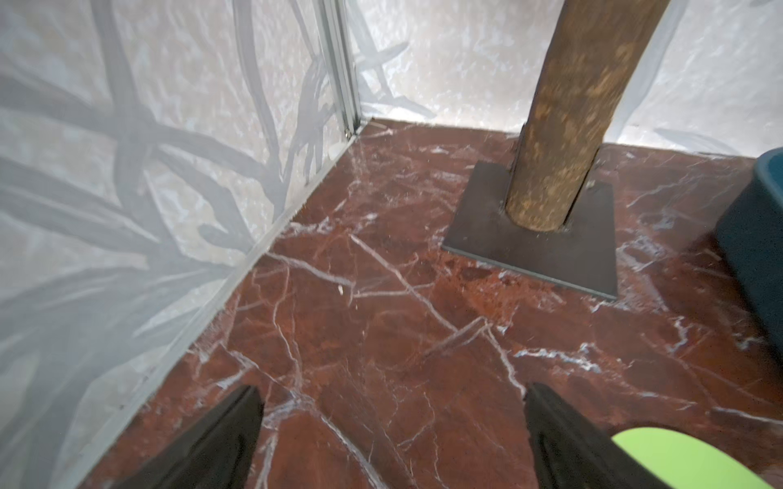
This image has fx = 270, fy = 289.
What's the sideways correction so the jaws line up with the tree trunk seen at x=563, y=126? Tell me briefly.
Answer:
From here, 12.2 centimeters to the right.
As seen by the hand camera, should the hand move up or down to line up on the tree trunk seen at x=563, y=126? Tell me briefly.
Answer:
Up.
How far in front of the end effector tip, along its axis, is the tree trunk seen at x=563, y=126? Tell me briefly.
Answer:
Roughly 14.4 centimeters.
